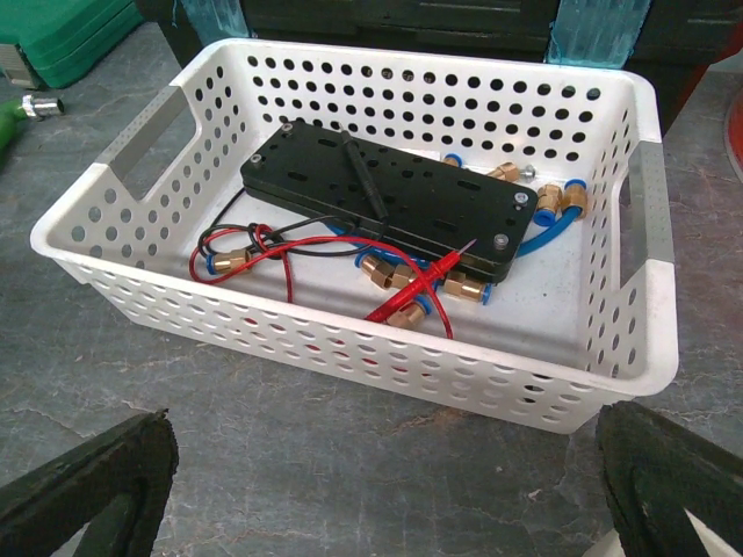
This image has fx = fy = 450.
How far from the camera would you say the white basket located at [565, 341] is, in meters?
It's roughly 0.256 meters from the lens.
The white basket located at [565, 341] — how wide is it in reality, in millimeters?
Best guess: 293 millimeters.
